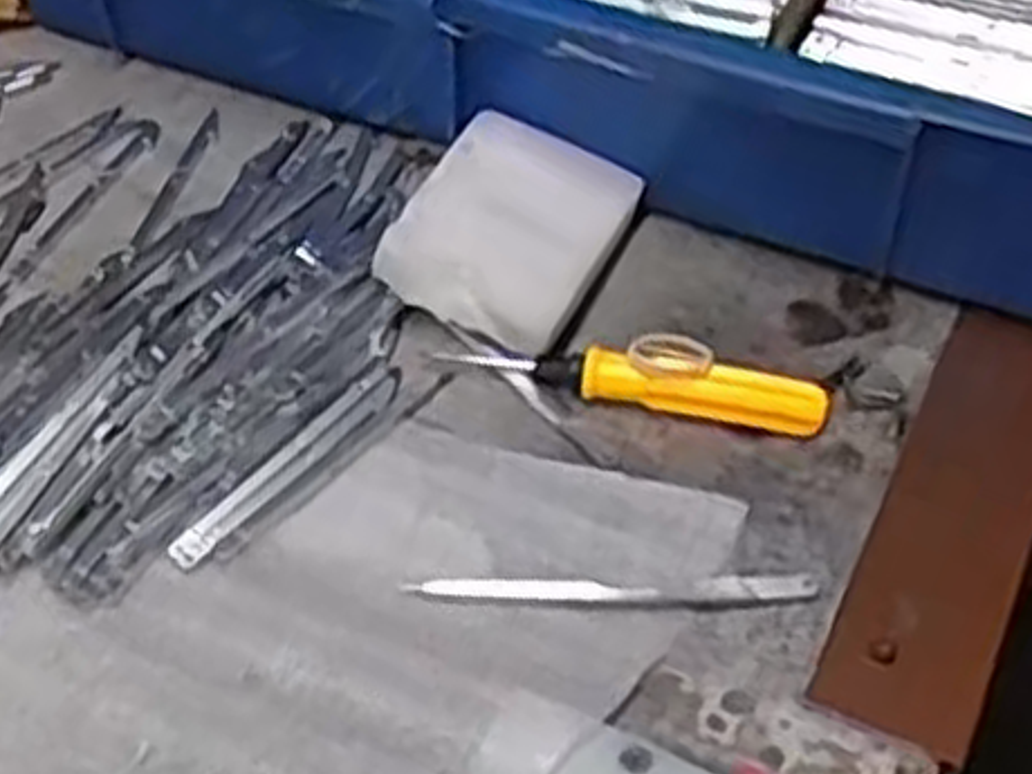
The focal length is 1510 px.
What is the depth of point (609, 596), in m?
0.402
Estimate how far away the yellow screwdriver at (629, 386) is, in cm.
45.1
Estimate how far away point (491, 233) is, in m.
0.475
